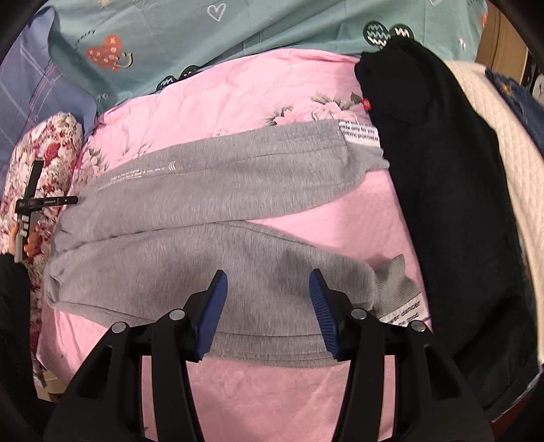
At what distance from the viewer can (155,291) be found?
0.775 ft

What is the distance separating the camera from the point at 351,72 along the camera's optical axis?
33.7cm

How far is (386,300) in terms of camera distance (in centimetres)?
18.7

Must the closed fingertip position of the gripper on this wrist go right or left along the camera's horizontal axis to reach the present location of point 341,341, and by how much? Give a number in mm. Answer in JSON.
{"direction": "right", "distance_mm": 26}

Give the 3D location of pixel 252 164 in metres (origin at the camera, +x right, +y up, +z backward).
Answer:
(-0.024, 0.080, -0.278)

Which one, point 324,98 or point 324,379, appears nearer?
point 324,379

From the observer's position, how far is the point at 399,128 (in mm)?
247

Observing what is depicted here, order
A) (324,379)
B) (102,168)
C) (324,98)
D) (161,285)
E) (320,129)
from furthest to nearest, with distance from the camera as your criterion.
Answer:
1. (102,168)
2. (324,98)
3. (320,129)
4. (161,285)
5. (324,379)

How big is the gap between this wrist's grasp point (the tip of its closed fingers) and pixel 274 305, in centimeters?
9.6

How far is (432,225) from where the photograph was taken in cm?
20.2

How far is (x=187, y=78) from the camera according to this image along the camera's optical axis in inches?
15.98

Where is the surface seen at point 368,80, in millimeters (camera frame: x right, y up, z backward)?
(174, 251, -277)

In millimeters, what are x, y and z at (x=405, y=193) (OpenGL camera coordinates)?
(181, 38, -236)

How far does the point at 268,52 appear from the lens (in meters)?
0.361

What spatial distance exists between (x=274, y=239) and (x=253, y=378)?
16.6 centimetres

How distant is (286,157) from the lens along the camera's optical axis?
0.893 ft

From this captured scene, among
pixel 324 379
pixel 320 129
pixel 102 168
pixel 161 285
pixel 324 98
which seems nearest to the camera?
pixel 324 379

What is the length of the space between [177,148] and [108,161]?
26.1 centimetres

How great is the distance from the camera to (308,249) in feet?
0.749

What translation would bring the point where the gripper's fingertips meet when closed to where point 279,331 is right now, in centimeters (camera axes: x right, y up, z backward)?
(0.9, -7.7, -6.7)

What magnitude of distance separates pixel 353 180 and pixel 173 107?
0.403 m

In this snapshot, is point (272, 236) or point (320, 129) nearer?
point (272, 236)

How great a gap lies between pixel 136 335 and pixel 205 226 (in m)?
0.205

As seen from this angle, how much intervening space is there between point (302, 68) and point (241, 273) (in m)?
0.421

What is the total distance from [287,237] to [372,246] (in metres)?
0.104

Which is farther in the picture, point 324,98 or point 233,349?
point 324,98

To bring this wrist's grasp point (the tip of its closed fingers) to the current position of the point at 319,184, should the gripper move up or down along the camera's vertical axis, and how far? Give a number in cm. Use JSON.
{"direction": "up", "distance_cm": 8.4}
